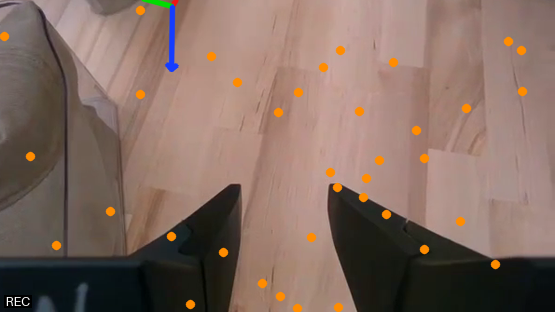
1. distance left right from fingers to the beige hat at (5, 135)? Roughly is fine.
14 centimetres left
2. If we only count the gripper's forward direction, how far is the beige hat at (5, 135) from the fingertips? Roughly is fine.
5 centimetres
